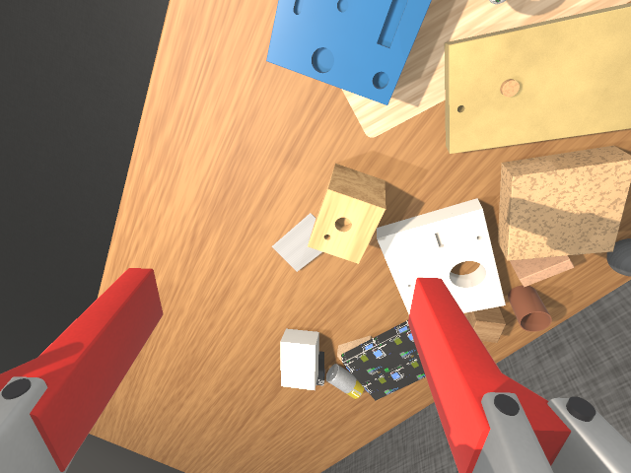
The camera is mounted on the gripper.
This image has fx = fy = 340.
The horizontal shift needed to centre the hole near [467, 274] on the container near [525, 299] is 9.8 cm.
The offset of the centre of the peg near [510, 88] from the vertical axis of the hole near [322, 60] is 16.7 cm.
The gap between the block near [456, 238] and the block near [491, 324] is 0.6 cm.
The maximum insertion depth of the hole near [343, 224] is 1.4 cm.
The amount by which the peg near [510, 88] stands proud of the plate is 0.6 cm.
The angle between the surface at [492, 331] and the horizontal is 0 degrees.
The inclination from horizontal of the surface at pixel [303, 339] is 75 degrees.
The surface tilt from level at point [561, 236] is 0 degrees.
